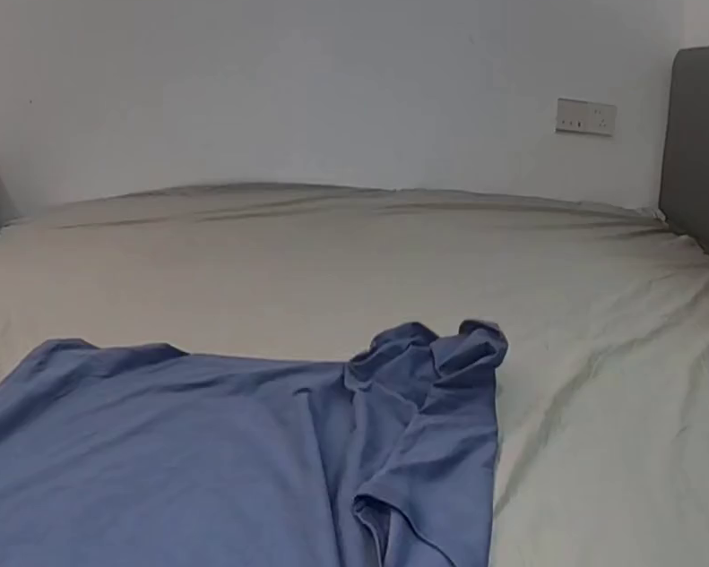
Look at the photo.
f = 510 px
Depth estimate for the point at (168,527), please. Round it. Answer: 33 cm
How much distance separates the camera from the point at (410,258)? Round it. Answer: 89 cm
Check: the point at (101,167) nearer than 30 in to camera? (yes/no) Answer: No
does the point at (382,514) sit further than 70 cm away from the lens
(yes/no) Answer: No
